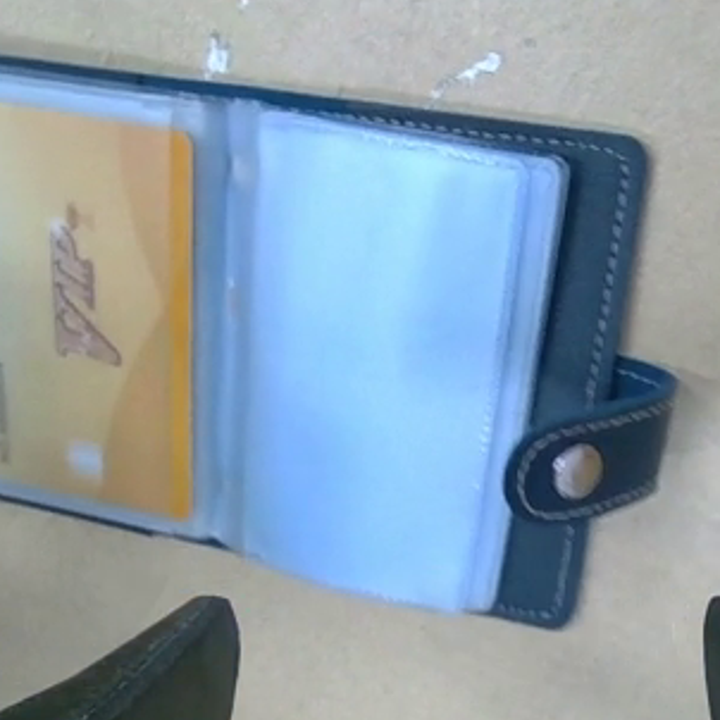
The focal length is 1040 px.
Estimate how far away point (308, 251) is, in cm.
20.2
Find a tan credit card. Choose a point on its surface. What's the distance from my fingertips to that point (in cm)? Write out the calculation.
Where the fingertips would meet: at (468, 616), depth ≈ 15.0 cm
Tan credit card: at (70, 232), depth ≈ 21.9 cm
Forward = object depth - fingertip depth = 21.9 - 15.0 = 6.9 cm
Right of the fingertips ≈ -8.5 cm
Down from the fingertips ≈ -7.4 cm
Distance = √(forward² + right² + down²) = √(6.9² + (-8.5)² + (-7.4)²) = 13.2 cm
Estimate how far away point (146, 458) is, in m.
0.232
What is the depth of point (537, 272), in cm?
19.2
